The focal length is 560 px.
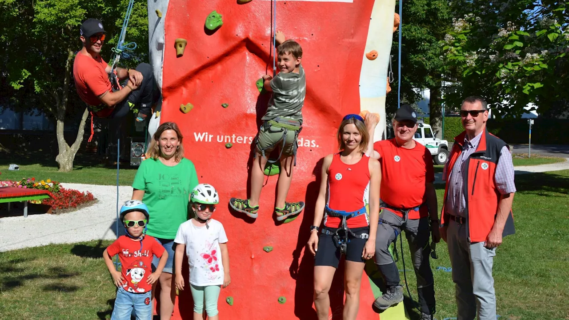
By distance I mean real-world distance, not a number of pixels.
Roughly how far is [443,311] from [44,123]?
144 ft

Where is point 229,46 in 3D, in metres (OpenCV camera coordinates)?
(-0.55, -1.13, 5.64)

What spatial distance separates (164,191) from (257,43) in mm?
1749

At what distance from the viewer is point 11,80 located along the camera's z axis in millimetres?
22594

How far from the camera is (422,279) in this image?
571 cm

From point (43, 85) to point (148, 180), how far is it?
20956 millimetres

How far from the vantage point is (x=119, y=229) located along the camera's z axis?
1112 cm

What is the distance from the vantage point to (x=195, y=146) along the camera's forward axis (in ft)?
18.6

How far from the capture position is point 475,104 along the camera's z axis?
15.5 feet

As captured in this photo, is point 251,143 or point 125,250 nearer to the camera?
point 125,250

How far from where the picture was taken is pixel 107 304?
21.0ft

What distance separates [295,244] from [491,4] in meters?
14.0

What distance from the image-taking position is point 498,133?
1807 inches

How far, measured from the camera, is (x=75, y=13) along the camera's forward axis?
806 inches

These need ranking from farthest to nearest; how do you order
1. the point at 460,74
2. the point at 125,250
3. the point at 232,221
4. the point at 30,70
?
the point at 460,74 → the point at 30,70 → the point at 232,221 → the point at 125,250

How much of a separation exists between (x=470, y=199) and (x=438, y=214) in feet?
31.7

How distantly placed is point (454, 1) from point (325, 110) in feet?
49.1

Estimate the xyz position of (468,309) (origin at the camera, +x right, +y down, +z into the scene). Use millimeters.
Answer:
(1631, 1321, 5000)

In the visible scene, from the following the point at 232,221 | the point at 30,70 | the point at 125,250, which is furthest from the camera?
the point at 30,70

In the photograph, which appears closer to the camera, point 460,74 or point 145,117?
point 145,117

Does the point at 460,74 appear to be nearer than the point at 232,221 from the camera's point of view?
No

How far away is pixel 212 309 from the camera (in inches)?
193

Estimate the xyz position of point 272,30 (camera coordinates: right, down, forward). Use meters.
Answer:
(-0.12, -1.29, 5.61)
